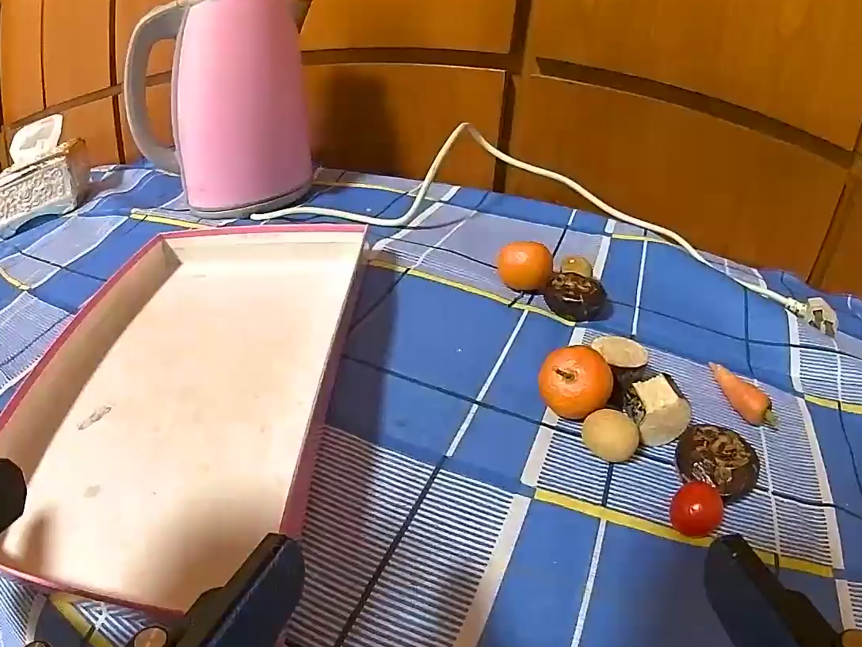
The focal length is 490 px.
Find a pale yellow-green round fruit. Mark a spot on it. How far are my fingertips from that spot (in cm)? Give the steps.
Where the fingertips would meet: at (507, 526), depth ≈ 12.9 cm
Pale yellow-green round fruit: at (612, 434), depth ≈ 23.5 cm
Ahead = object depth − fingertip depth = 23.5 − 12.9 = 10.6 cm
Right of the fingertips ≈ 5.3 cm
Down from the fingertips ≈ -1.6 cm
Straight-line distance = √(ahead² + right² + down²) = √(10.6² + 5.3² + (-1.6)²) = 12.0 cm
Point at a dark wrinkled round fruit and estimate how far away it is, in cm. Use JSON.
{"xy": [713, 455], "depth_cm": 22.6}
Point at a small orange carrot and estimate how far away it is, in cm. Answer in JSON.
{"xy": [744, 394], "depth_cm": 28.4}
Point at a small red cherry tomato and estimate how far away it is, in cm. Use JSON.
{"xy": [696, 505], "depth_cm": 20.4}
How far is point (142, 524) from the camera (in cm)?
16.6
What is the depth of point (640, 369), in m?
0.269
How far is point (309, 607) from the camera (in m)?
0.160
